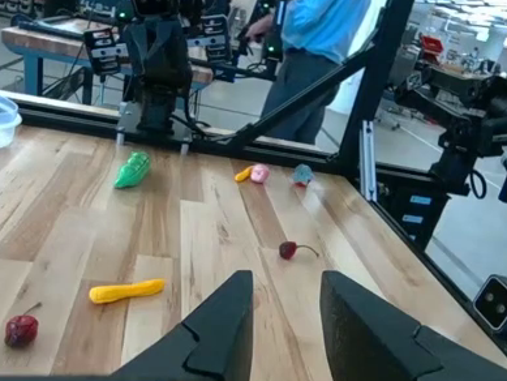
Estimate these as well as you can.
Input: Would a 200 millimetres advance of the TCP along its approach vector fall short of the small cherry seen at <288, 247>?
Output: Yes
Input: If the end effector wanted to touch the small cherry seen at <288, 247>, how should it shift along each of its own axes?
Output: 26 millimetres to the right / 141 millimetres down / 352 millimetres forward
